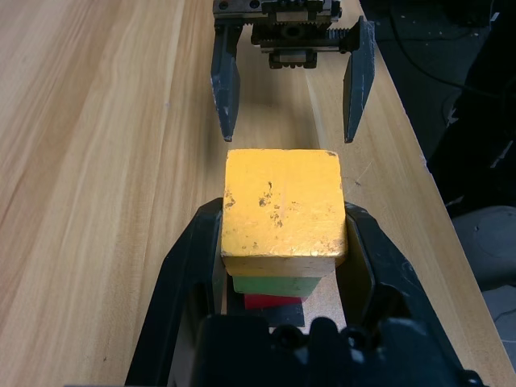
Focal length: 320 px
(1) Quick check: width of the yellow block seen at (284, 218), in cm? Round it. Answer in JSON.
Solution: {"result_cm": 4}
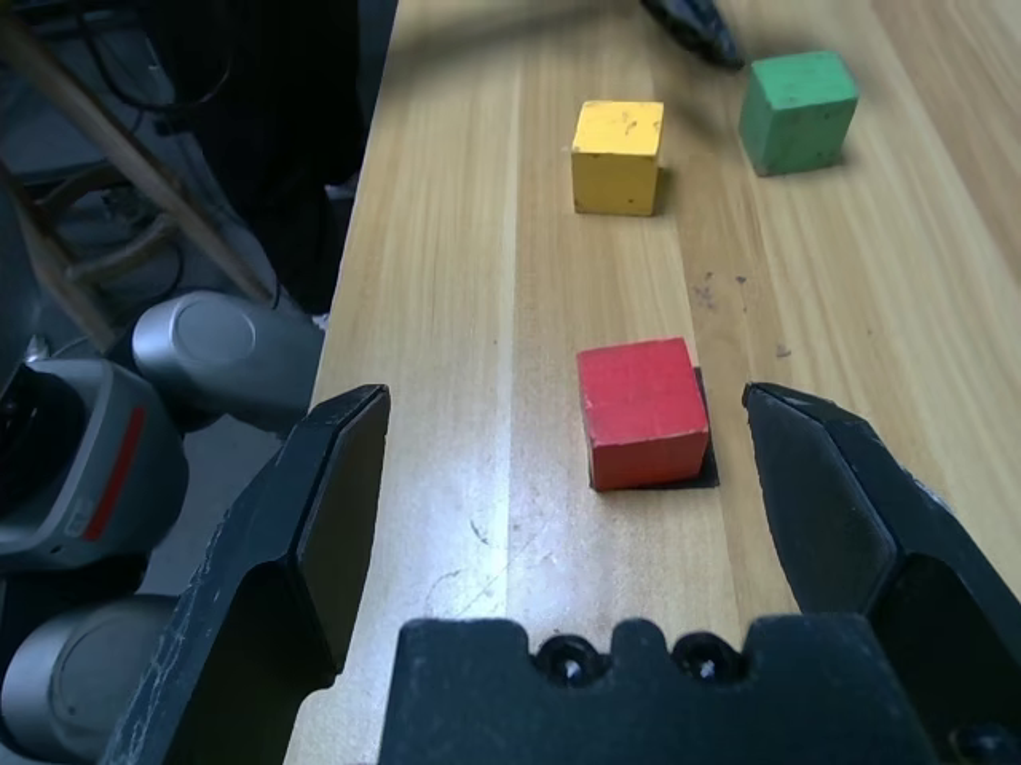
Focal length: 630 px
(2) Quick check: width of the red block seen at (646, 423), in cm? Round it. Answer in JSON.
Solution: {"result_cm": 4}
